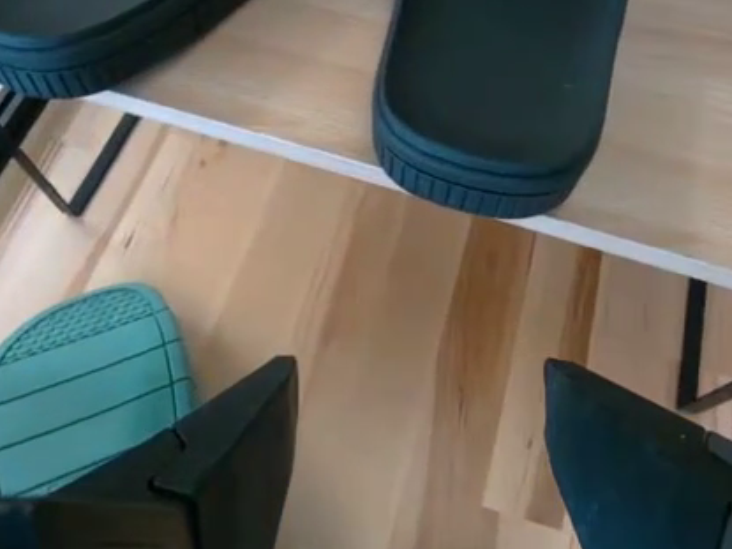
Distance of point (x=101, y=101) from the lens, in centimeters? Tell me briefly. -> Relative to the camera, point (x=101, y=101) sits at a depth of 24.0 centimeters.
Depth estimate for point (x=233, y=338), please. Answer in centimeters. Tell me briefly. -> Seen from the camera, point (x=233, y=338) lies at a depth of 34.6 centimeters.
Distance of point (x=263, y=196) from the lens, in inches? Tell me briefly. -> From where the picture was taken, point (x=263, y=196) is about 15.3 inches away.
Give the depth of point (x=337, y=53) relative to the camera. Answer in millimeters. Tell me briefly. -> Point (x=337, y=53) sits 247 millimeters from the camera.
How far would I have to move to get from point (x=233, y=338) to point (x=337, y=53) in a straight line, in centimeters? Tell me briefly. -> Point (x=233, y=338) and point (x=337, y=53) are 17.9 centimeters apart.
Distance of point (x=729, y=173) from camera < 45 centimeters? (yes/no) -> Yes
